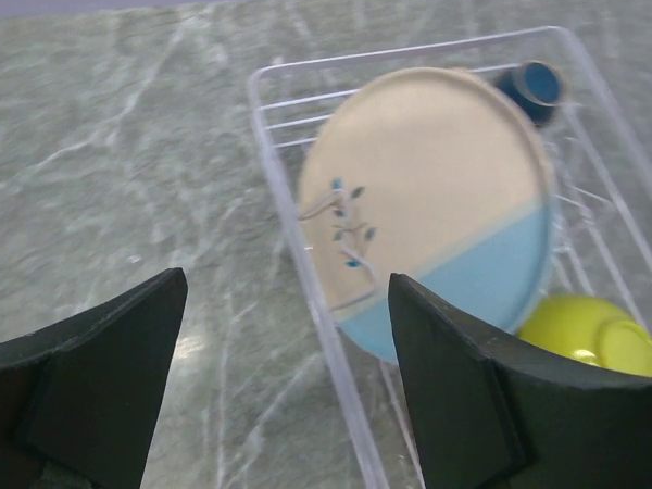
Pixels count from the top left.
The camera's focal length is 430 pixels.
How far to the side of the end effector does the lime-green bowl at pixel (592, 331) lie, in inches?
9.5 to the right
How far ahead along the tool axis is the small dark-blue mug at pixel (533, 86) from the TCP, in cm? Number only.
25.5
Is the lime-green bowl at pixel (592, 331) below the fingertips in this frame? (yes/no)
Yes
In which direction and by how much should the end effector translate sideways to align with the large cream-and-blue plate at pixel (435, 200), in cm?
9.2 to the right
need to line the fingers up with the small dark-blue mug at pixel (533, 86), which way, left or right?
right
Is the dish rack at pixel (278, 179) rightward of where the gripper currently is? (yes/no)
No
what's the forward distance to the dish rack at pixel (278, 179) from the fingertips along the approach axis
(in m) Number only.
0.220
